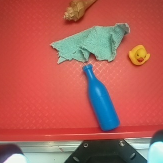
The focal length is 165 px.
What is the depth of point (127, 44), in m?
0.29
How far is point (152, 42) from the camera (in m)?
0.29
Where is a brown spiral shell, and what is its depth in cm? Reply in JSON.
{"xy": [78, 9], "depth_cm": 26.5}
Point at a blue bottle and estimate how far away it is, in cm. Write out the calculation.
Pixel: (100, 97)
Edges: (86, 65), (112, 129)
Size in pixels = √((112 − 86)² + (129 − 65)²) = 69 px
Physical size ≈ 10.9 cm
Depth = focal length × physical size / size in pixels = 165 × 10.9 / 69 = 26.1 cm
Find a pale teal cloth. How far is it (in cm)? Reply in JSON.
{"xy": [91, 42], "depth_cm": 27.3}
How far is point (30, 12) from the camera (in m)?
0.29
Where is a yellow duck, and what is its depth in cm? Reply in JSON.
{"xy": [138, 54], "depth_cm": 26.2}
